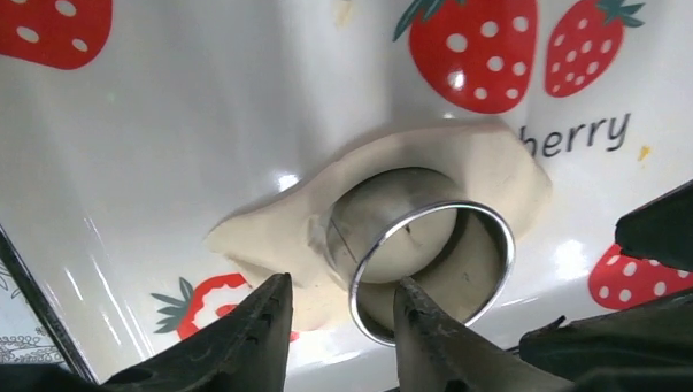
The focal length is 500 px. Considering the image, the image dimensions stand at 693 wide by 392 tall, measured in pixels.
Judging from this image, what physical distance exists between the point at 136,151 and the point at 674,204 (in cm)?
16.1

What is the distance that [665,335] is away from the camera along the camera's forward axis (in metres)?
0.089

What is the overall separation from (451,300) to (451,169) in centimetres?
5.3

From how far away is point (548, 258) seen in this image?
0.758 ft

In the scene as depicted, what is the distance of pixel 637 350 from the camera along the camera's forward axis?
9.4 cm

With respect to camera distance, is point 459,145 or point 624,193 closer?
point 459,145

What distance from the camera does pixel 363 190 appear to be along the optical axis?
0.175 meters

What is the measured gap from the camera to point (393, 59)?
0.162 m

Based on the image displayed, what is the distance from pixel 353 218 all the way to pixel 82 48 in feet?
0.313

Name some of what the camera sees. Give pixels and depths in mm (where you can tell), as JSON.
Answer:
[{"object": "dough", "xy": [513, 171], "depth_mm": 192}, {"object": "ring cutter", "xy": [369, 223]}]

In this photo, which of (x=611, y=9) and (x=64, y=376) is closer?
(x=64, y=376)

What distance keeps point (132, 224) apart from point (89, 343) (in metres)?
0.053

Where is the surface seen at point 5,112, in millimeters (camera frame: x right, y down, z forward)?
(-94, -23, 137)

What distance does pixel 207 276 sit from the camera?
0.592ft

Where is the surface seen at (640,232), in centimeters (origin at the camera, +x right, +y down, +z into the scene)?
(9.3, 1.2, 15.4)

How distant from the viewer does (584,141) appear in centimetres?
20.3

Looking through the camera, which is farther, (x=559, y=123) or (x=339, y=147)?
(x=559, y=123)

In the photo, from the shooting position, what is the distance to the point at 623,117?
0.203 meters
